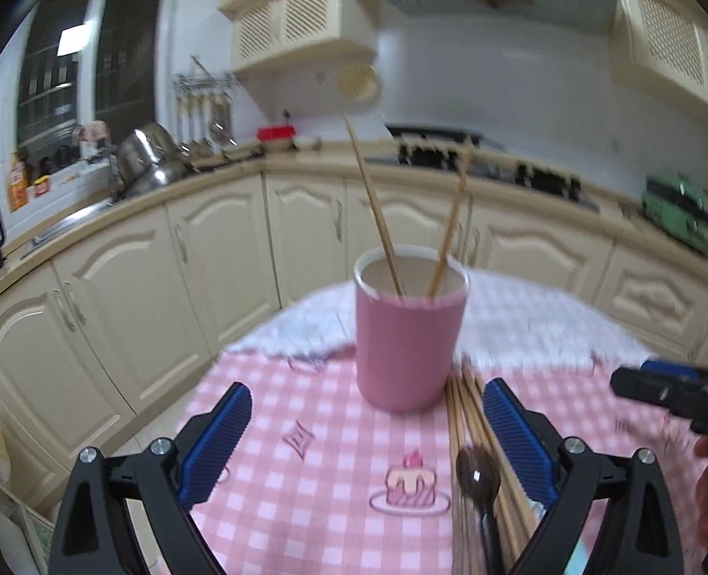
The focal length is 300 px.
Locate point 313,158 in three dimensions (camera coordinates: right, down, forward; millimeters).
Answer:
(-160, -502, 1067)

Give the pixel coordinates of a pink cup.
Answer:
[406, 335]

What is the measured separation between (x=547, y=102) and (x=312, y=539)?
1.413m

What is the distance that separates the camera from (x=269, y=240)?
4.096 feet

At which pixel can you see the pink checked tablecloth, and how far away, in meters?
[325, 460], 0.189 meters

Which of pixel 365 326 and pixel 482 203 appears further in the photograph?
pixel 482 203

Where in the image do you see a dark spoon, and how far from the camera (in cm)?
(478, 480), 14.4 cm

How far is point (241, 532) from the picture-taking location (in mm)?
134

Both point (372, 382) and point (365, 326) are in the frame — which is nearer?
point (365, 326)

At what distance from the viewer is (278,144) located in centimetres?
147.3

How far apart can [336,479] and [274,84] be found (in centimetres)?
201.4

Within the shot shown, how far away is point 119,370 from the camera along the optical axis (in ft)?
2.471

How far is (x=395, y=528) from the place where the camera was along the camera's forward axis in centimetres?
14.2

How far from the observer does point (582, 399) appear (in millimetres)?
212

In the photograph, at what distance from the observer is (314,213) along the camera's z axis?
1.040 meters

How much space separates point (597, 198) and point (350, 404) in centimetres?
112.8

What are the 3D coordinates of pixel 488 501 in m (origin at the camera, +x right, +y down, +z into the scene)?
(0.084, 0.136, 0.137)

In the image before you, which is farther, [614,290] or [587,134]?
[587,134]

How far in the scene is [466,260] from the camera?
0.793 metres

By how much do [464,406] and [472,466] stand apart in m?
0.071
